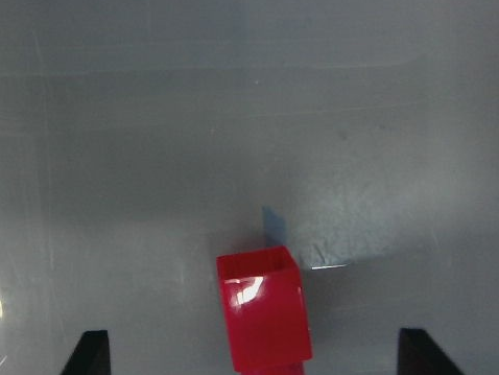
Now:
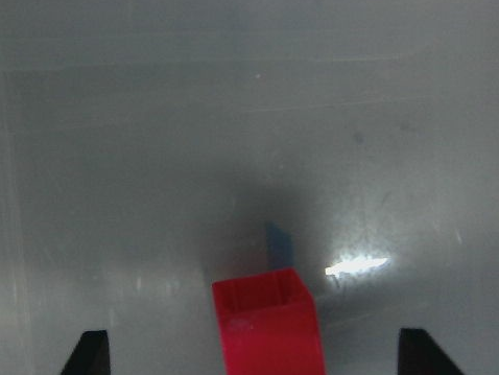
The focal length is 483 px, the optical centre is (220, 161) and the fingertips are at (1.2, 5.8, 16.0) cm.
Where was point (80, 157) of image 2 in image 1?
[102, 153]
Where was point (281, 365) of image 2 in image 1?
[271, 321]
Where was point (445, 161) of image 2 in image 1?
[419, 157]
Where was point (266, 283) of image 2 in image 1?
[262, 258]
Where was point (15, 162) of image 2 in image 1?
[43, 158]
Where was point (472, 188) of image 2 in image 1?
[442, 180]
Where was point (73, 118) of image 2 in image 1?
[97, 118]
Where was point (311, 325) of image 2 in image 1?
[296, 287]
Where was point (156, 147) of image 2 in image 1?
[168, 144]
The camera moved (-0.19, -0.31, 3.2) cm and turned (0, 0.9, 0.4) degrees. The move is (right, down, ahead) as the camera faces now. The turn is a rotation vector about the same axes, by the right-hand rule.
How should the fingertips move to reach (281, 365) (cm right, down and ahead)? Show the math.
Same point in image 1: (271, 321)
Lens distortion: small
Corrected for the turn = (271, 321) rotated by (0, -0.9, -0.4) degrees = (264, 320)
Shift in y = 320 - 365 = -45 px
Pixels from centre = 320 - 161 = 159 px
Depth = (focal length * move down - pixels from centre * move ahead) / shift = (483 * (-0.31) - 159 * 3.2) / (-45) = (-149.73 - 508.8) / (-45) = -658.53 / (-45) = 14.6 cm
Right of the camera = (x - centre x) * depth / focal length = (281 - 220) * 14.6 / 483 = 1.8 cm
Down from the camera = (y - centre y) * depth / focal length = (365 - 161) * 14.6 / 483 = 6.2 cm
From the fingertips = (right, down, depth) - fingertips = (1.8, 6.2, 14.6) - (1.2, 5.8, 16.0) = (0.6, 0.4, -1.4) cm
Would closing now pinch that exact spot? yes
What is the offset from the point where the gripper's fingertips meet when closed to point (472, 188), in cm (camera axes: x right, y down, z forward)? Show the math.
Same point in image 1: (442, 180)
Lens distortion: small
Corrected for the turn = (442, 180) rotated by (0, -0.9, -0.4) degrees = (433, 178)
Shift in x = 433 - 472 = -39 px
Pixels from centre = 433 - 220 = 213 px
Depth = (focal length * move right - pixels from centre * move ahead) / shift = (483 * (-0.19) - 213 * 3.2) / (-39) = (-91.77 - 681.6) / (-39) = -773.37 / (-39) = 19.8 cm
Right of the camera = (x - centre x) * depth / focal length = (472 - 220) * 19.8 / 483 = 10.3 cm
Down from the camera = (y - centre y) * depth / focal length = (188 - 161) * 19.8 / 483 = 1.1 cm
From the fingertips = (right, down, depth) - fingertips = (10.3, 1.1, 19.8) - (1.2, 5.8, 16.0) = (9.1, -4.7, 3.8) cm
Would closing now pinch that exact spot? no
